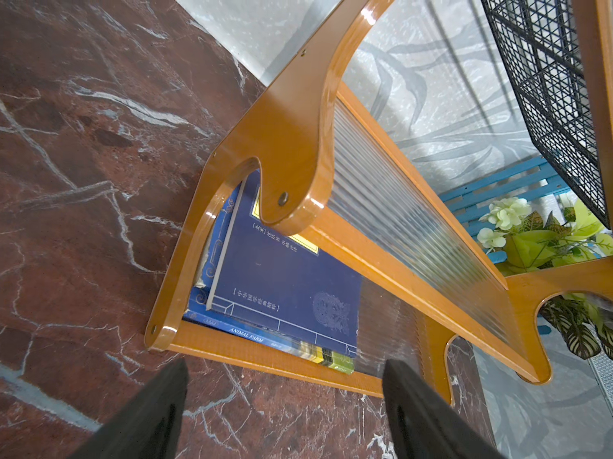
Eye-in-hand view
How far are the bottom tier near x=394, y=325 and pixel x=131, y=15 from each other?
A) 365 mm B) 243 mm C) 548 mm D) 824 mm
C)
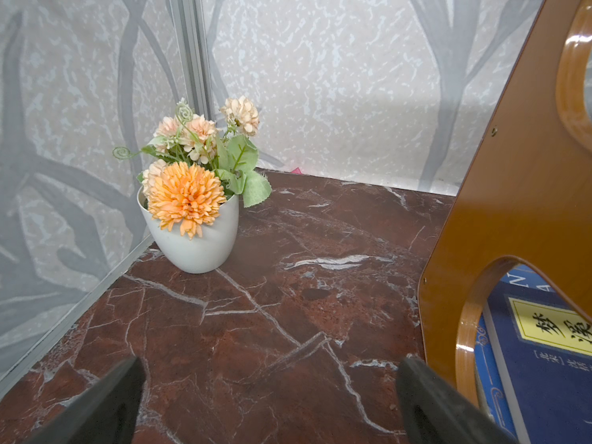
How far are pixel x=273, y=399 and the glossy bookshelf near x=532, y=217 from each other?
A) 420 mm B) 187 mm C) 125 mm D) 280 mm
B)
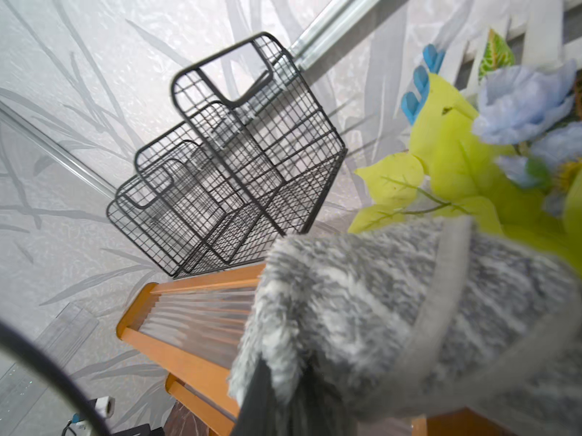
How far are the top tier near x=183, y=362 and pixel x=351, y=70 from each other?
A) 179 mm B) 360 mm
B)
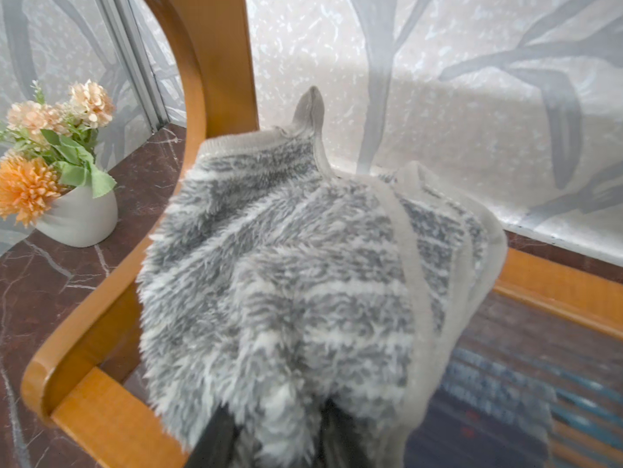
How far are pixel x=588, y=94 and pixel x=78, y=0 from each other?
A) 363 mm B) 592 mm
B)
